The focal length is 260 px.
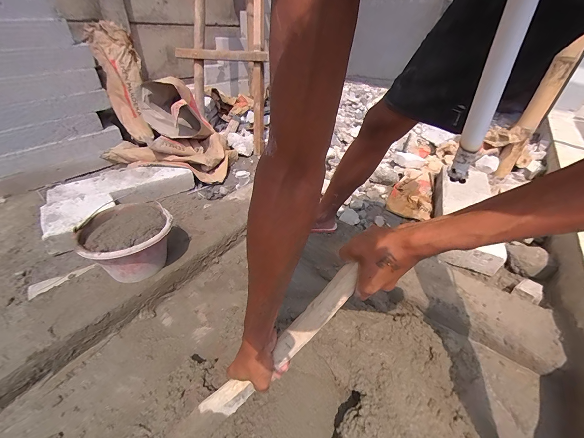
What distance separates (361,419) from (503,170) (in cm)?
156.5

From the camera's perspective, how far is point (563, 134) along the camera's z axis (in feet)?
6.173

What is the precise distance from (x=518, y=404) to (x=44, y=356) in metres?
1.117

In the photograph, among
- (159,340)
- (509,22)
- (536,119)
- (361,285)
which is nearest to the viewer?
(509,22)

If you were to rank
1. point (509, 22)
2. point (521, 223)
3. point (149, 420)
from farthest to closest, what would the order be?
point (149, 420) > point (521, 223) > point (509, 22)

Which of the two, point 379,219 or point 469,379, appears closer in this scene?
point 469,379

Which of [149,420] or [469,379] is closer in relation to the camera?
[149,420]

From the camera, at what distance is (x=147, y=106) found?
4.695 ft

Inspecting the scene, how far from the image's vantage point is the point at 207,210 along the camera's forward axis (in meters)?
1.095

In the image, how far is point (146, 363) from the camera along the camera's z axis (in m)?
0.713

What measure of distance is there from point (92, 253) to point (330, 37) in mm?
739

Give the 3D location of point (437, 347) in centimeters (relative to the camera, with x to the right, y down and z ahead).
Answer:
(37.4, 33.0, 68.0)

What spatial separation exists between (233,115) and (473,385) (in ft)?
6.682

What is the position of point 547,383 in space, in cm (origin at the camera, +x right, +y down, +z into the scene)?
(62.8, 40.3, 64.9)

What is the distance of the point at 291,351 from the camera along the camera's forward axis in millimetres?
415

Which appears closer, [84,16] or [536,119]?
[536,119]

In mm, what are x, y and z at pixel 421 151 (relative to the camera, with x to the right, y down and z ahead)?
(770, -403, 1571)

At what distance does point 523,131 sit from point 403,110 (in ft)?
4.229

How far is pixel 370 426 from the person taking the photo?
1.642ft

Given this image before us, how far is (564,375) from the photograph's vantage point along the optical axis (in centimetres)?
63.4

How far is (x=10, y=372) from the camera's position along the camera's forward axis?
58.1cm

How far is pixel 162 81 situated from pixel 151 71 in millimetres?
958

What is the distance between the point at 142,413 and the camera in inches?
24.35
